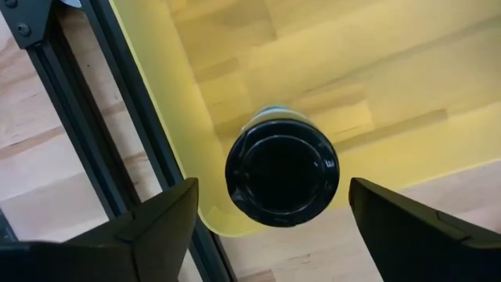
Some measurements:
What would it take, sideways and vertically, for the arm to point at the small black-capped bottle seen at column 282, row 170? 0.1 cm right, 1.4 cm up.
